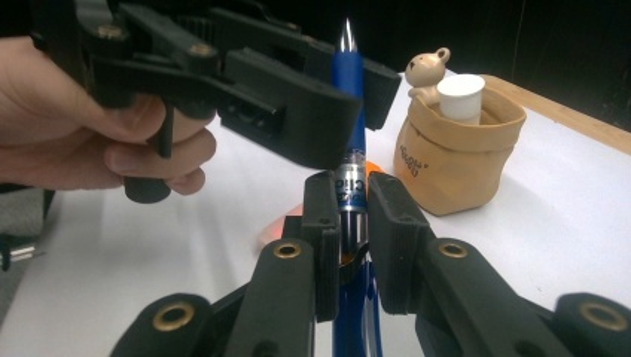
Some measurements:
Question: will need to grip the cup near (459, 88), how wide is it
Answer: approximately 0.024 m

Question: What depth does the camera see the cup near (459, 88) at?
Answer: approximately 0.193 m

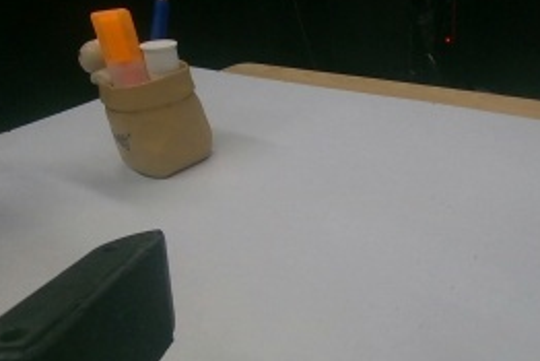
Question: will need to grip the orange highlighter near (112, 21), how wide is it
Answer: approximately 0.027 m

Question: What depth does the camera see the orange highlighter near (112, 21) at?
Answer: approximately 0.321 m

